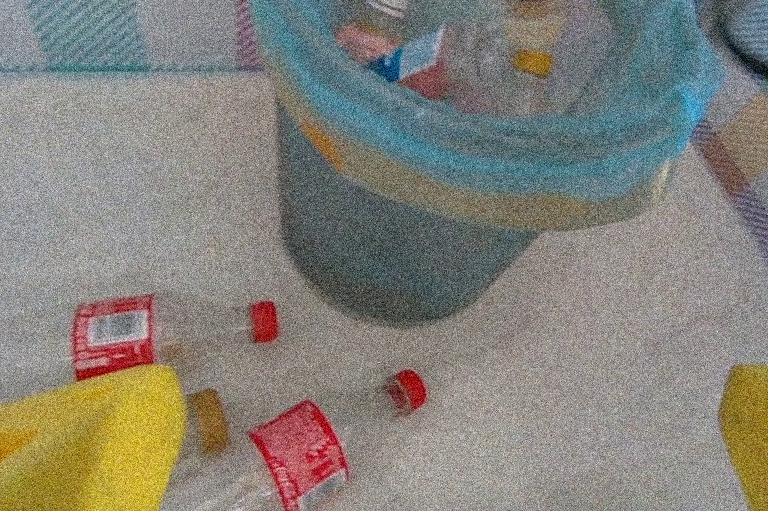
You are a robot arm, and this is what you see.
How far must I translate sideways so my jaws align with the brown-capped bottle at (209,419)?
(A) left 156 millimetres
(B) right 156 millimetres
(A)
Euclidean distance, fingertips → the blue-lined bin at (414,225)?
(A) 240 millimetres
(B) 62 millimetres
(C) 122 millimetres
(A)
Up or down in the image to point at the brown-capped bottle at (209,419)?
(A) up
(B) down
(B)
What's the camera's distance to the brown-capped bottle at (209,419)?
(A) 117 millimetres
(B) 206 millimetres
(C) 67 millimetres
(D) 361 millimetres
(D)
